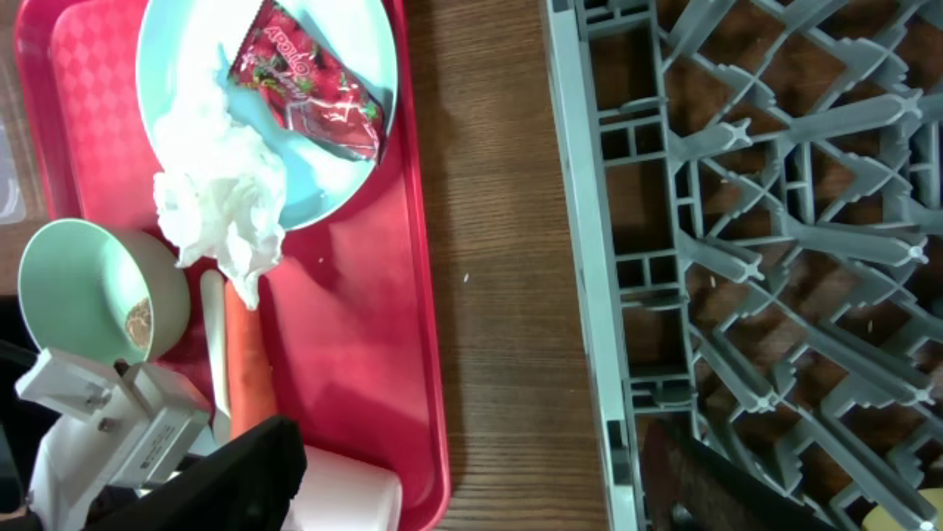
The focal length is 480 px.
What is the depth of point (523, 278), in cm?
29.5
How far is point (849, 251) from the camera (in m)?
0.217
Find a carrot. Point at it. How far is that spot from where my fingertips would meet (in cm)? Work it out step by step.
Where the fingertips would meet: at (465, 440), depth: about 9.5 cm
Carrot: at (254, 406), depth: about 32.7 cm
Ahead = object depth - fingertip depth = 32.7 - 9.5 = 23.2 cm
Right of the fingertips: about -14.6 cm
Down from the fingertips: about 6.3 cm
Total distance = sqrt(ahead^2 + right^2 + down^2) = sqrt(23.2^2 + (-14.6)^2 + 6.3^2) = 28.1 cm
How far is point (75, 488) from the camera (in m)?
0.207
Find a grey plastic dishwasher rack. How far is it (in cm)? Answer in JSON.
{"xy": [878, 250], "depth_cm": 20.8}
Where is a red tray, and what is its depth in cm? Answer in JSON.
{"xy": [348, 316], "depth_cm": 32.7}
